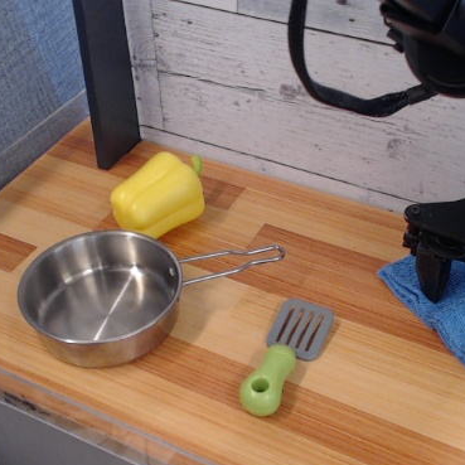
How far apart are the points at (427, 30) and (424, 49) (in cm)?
1.1
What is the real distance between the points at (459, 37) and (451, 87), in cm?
3.3
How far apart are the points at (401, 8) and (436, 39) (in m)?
0.02
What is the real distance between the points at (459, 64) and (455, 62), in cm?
0.3
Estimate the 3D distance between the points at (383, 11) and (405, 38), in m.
0.01
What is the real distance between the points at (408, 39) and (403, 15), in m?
0.02
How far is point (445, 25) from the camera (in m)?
0.24
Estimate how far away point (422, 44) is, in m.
0.24
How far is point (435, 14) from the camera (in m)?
0.23
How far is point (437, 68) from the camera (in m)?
0.27
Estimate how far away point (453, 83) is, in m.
0.27
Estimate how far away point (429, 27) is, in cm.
23.1
